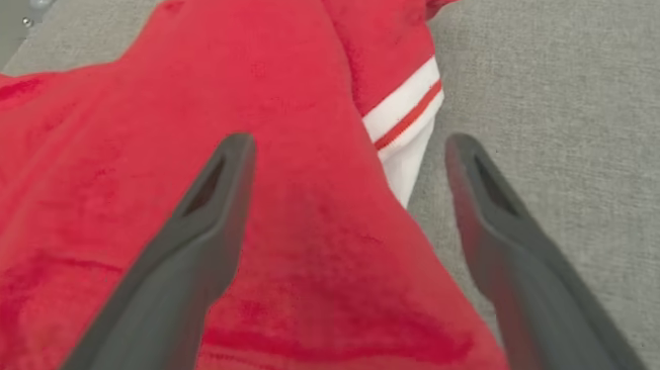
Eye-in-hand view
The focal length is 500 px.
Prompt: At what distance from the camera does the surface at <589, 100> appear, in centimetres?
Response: The distance between the lens and the surface at <589, 100> is 18.9 cm.

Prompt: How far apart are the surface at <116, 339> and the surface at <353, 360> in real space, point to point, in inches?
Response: The surface at <116, 339> and the surface at <353, 360> are 2.8 in apart.

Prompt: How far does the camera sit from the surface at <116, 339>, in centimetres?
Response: Relative to the camera, the surface at <116, 339> sits at a depth of 6.7 cm.

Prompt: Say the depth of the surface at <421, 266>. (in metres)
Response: Measured from the camera, the surface at <421, 266> is 0.118 m away.

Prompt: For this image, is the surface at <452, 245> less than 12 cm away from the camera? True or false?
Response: False

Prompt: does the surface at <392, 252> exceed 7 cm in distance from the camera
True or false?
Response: True

